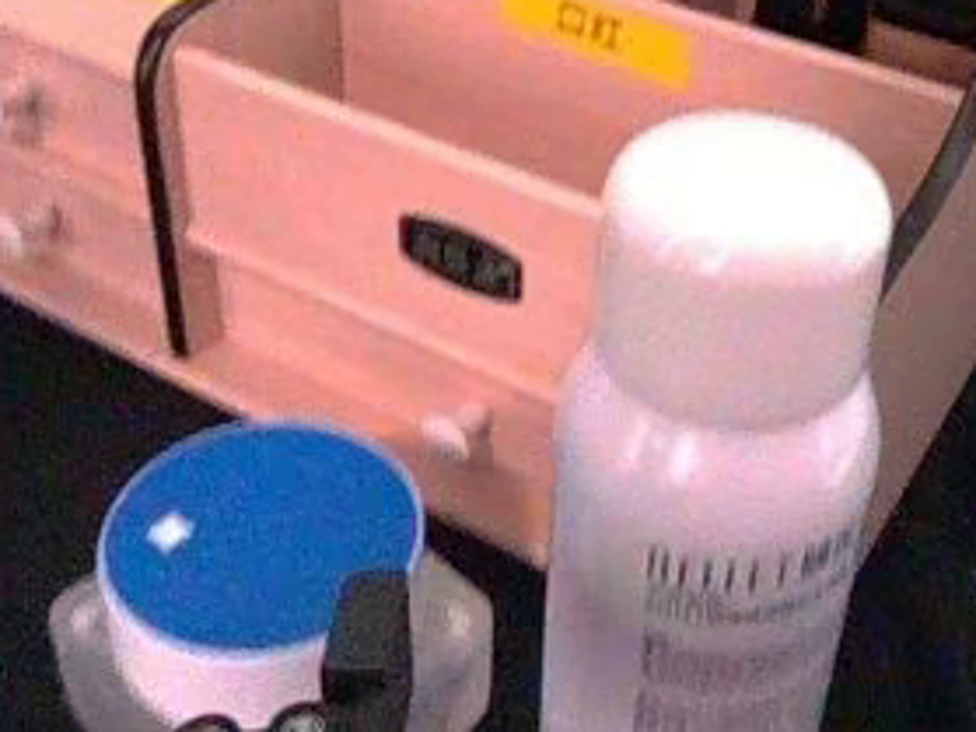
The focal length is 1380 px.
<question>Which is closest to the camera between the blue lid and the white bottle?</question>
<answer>white bottle</answer>
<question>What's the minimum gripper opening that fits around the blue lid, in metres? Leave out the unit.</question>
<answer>0.052</answer>
